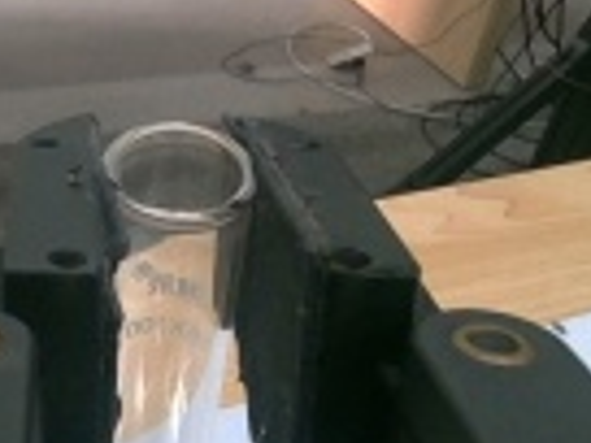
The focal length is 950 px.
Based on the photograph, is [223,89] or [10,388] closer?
[10,388]

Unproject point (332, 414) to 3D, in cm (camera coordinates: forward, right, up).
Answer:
(8.6, 0.3, -1.7)

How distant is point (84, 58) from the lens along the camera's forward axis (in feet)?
6.00

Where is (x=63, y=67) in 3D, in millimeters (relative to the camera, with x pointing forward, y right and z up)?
(1792, -451, 302)

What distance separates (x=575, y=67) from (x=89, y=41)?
902mm

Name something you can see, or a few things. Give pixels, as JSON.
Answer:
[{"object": "clear glass test tube", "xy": [158, 336]}]

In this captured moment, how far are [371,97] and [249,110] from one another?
25.8cm

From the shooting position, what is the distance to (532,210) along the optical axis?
463 millimetres

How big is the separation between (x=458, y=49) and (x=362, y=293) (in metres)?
1.96

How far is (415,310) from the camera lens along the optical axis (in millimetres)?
85

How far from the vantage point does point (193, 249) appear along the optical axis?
9.8cm

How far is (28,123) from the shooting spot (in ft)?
5.29

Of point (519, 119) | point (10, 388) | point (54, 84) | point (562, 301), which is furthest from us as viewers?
point (54, 84)

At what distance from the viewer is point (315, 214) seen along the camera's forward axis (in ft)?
0.30

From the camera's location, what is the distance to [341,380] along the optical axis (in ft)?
0.28

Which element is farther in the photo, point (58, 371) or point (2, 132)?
point (2, 132)

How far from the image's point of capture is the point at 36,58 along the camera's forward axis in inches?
70.67
